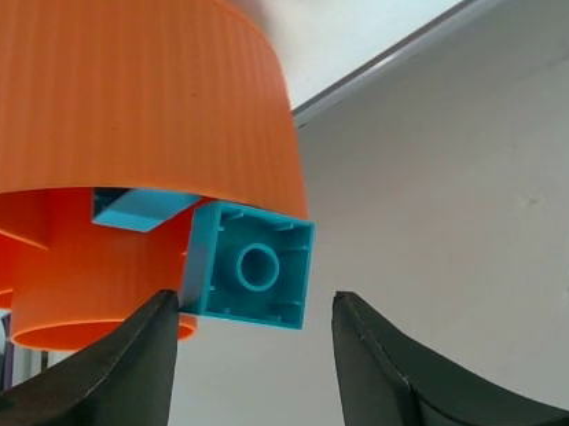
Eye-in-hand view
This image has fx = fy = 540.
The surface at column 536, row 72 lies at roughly 264mm from the camera.
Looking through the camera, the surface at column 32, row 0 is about 150mm away.
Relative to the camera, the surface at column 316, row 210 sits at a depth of 362mm.
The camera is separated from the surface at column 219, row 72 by 160mm.
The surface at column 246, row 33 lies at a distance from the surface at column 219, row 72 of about 26mm.
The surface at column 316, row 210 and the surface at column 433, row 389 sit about 286mm from each other.
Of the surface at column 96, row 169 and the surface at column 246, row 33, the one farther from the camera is the surface at column 246, row 33.
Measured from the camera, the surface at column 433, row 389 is 77mm away.
